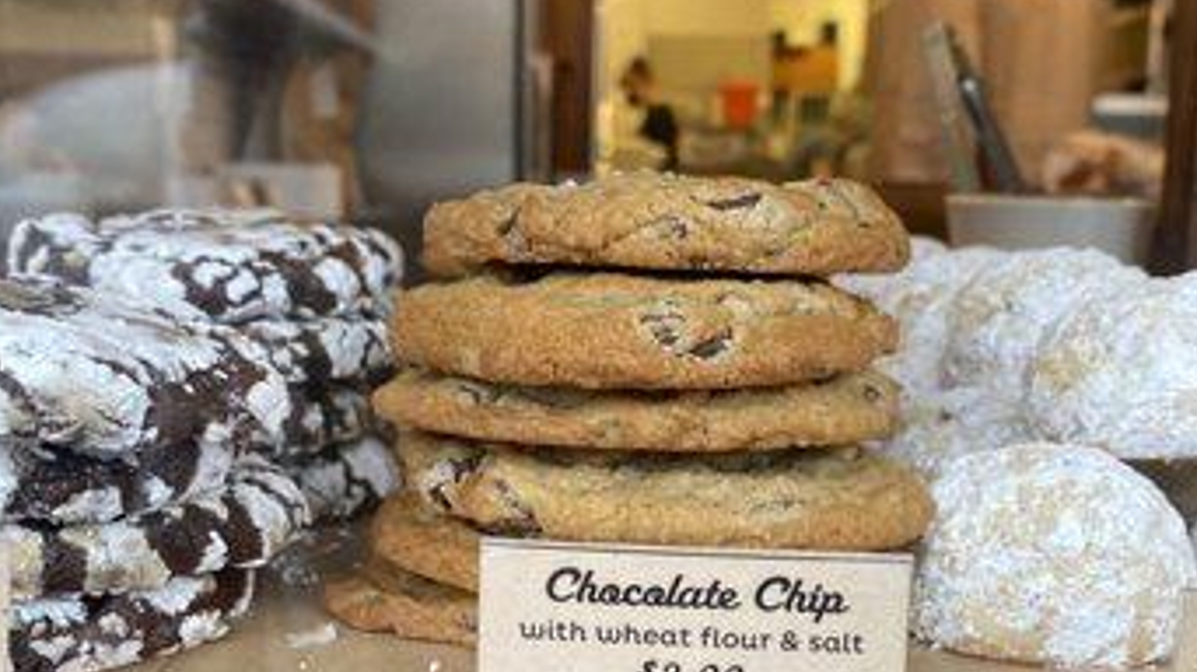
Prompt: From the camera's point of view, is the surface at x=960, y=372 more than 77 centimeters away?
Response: Nope.

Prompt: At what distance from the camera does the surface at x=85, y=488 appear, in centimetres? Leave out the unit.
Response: 42.8

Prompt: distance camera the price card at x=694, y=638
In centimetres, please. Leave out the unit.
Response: 40.0

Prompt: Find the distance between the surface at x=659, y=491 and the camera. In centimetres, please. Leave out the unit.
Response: 44.6

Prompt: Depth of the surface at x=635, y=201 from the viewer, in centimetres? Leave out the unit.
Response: 44.1

